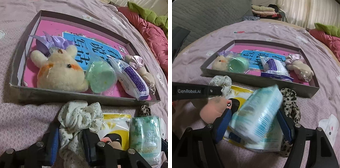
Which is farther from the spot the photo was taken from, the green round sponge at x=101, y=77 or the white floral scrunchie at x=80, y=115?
The green round sponge.
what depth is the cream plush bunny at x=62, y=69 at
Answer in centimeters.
10.2 centimetres.
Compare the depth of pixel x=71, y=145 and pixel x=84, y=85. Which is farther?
Pixel x=84, y=85.
